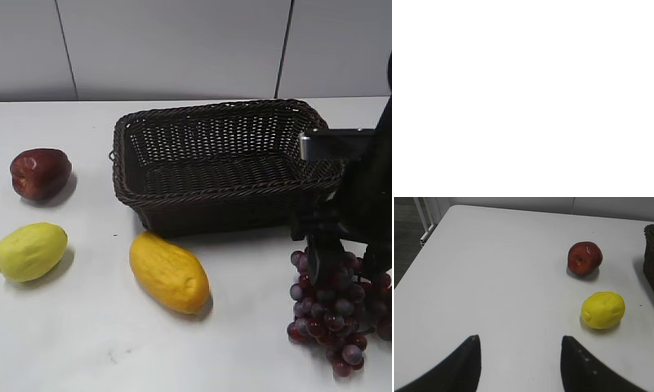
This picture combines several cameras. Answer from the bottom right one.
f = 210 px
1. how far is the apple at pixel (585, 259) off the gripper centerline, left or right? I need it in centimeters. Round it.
right by 13 cm
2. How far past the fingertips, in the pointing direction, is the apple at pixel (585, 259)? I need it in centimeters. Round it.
roughly 31 cm
